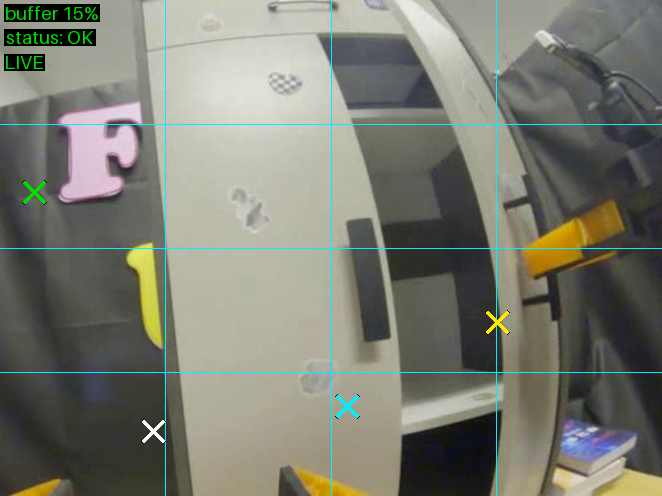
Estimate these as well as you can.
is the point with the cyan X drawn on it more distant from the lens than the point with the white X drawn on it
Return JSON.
{"value": false}
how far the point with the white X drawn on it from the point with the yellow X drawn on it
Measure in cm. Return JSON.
{"value_cm": 90.1}
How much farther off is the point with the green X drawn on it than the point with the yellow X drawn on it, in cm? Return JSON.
{"value_cm": 25.2}
